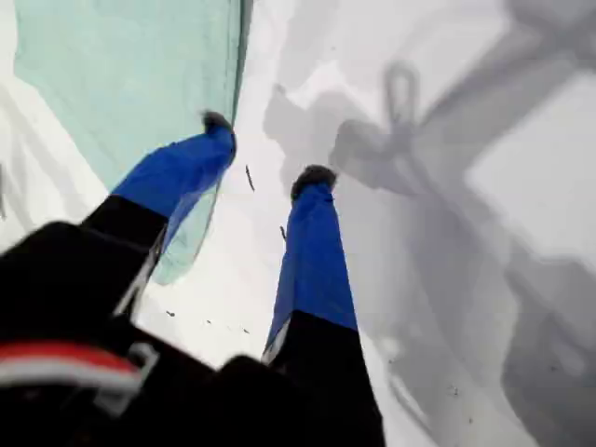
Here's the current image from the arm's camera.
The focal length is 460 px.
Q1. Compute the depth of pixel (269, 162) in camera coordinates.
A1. about 228 mm

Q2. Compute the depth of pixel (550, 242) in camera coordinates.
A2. about 146 mm

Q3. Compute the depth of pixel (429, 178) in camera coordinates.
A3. about 170 mm

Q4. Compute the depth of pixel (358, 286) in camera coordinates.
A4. about 206 mm

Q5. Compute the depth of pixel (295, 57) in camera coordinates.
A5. about 200 mm

